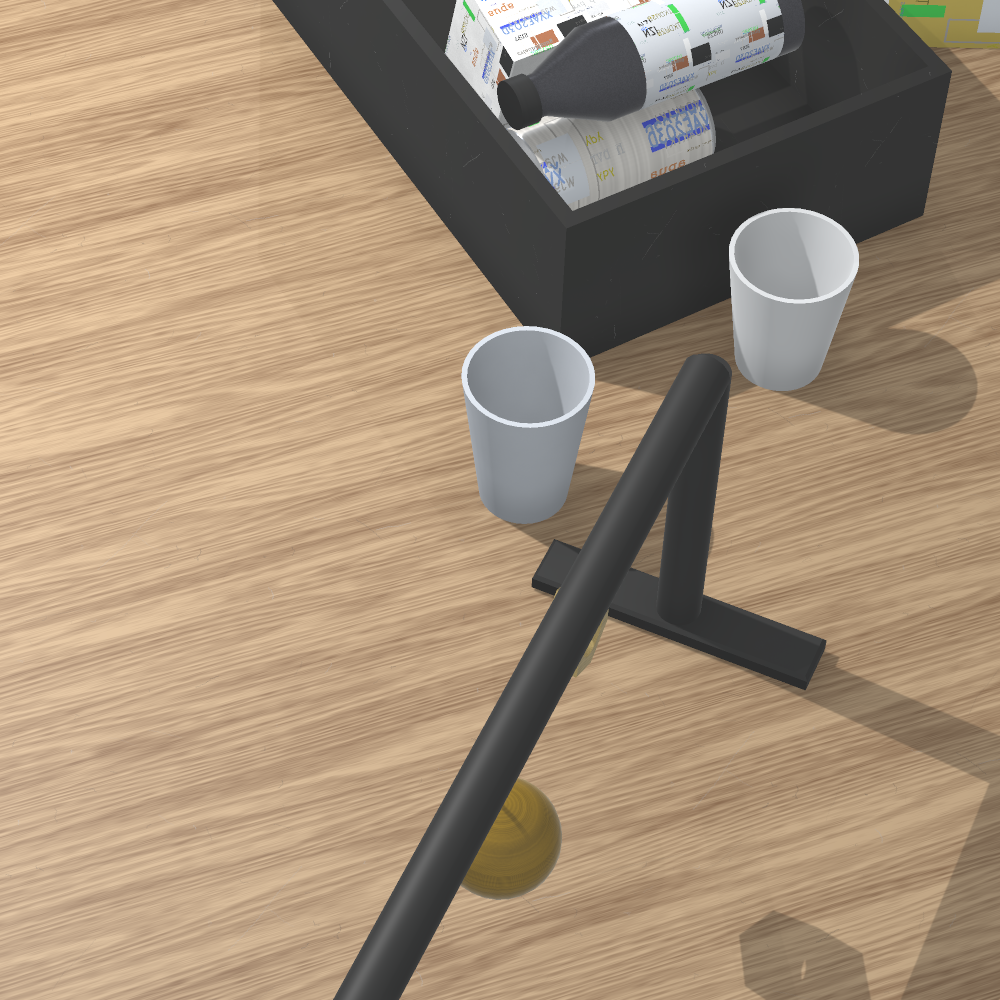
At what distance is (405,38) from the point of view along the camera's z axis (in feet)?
5.42

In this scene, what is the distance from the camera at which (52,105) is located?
1.77m

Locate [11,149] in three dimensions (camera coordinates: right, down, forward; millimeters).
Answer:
(-302, -217, 1746)

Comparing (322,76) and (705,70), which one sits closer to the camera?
(705,70)

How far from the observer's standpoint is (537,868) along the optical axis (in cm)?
126.9

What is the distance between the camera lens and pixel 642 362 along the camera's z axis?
5.410 ft

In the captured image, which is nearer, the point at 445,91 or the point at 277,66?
the point at 445,91

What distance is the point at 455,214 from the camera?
1692 mm

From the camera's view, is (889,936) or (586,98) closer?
(889,936)

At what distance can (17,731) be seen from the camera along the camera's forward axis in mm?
1481

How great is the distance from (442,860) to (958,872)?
0.36 metres

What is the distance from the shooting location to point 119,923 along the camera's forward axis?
1.41 meters

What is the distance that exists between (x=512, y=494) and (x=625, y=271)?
0.505ft

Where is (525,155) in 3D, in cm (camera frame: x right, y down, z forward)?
(1.4, -19.3, 158.3)

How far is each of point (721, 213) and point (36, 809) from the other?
51.4cm

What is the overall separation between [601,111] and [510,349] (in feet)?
0.60

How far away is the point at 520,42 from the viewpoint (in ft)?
5.53
